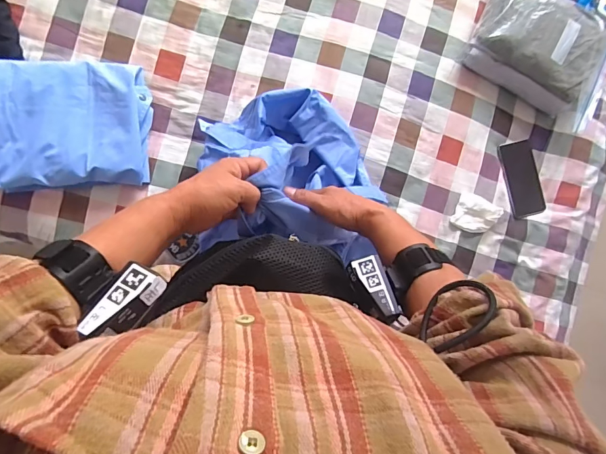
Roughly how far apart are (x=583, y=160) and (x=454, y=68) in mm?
331

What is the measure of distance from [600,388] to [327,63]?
1.693 m

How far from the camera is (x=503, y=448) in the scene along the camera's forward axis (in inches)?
7.55

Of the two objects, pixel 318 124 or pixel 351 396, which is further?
pixel 318 124

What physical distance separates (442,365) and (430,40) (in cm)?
73.6

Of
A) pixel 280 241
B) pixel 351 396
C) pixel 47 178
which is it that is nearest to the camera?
pixel 351 396

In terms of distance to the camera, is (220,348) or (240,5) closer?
(220,348)

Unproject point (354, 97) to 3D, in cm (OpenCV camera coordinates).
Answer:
(10.2, -25.6, 79.0)

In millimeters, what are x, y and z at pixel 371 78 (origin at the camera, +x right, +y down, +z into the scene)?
(138, -295, 791)

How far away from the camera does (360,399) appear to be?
0.209 metres

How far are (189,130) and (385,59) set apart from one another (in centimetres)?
40.9

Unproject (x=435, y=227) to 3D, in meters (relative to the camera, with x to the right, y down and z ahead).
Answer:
(0.267, 0.000, 0.798)

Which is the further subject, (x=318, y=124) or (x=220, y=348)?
(x=318, y=124)

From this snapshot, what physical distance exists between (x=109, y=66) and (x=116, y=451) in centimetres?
73.6

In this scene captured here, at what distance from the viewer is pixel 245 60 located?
0.775 metres

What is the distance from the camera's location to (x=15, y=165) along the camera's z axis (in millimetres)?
691

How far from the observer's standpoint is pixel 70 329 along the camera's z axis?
0.293 m

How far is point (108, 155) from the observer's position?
711 mm

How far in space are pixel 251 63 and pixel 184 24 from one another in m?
0.139

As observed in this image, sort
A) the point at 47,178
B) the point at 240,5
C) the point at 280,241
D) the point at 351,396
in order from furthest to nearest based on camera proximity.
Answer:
the point at 240,5 → the point at 47,178 → the point at 280,241 → the point at 351,396

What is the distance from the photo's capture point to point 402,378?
0.229 metres

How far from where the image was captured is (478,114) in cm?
80.9

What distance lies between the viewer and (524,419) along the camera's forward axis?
251mm
